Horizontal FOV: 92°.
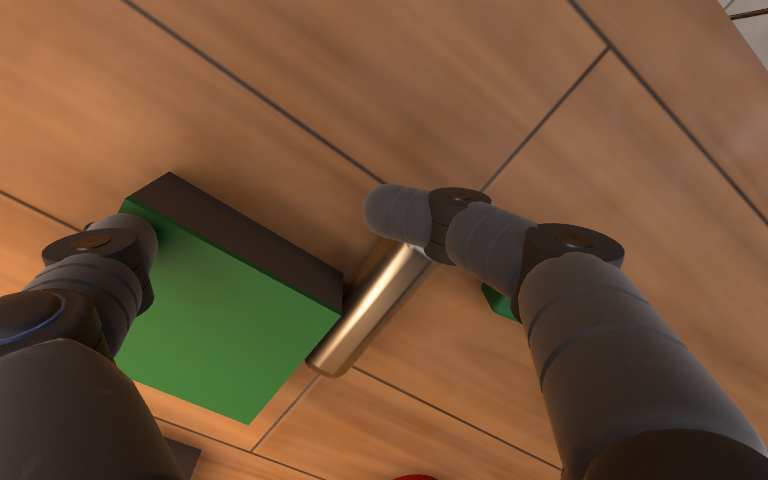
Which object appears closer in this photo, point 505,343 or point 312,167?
point 312,167

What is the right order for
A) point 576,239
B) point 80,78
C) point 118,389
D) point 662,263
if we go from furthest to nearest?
point 662,263 → point 80,78 → point 576,239 → point 118,389

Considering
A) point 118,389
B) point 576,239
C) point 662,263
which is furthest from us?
point 662,263

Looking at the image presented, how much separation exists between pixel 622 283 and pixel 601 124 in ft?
0.447

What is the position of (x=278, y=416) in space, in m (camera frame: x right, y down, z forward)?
(-0.073, 0.122, 0.255)

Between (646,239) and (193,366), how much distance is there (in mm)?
253

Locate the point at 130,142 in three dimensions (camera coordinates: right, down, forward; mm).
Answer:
(-116, -45, 169)

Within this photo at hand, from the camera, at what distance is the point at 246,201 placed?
18.5cm

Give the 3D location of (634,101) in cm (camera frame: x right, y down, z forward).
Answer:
(11.9, -6.6, 17.6)

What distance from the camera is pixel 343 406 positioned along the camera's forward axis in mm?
255

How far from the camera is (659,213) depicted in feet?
0.668

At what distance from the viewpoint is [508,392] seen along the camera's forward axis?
0.851ft

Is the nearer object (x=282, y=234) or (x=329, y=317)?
(x=329, y=317)

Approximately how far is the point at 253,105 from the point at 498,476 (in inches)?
12.88

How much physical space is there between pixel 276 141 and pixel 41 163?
0.356ft

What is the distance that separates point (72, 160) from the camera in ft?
0.560

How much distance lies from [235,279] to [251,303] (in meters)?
0.014

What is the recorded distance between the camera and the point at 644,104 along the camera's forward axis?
0.177 metres

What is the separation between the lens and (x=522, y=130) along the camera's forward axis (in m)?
0.178

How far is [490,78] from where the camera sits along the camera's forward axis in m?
0.167

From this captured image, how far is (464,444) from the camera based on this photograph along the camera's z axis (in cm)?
28.2

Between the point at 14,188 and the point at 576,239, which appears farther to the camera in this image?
the point at 14,188

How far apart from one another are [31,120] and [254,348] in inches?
5.54
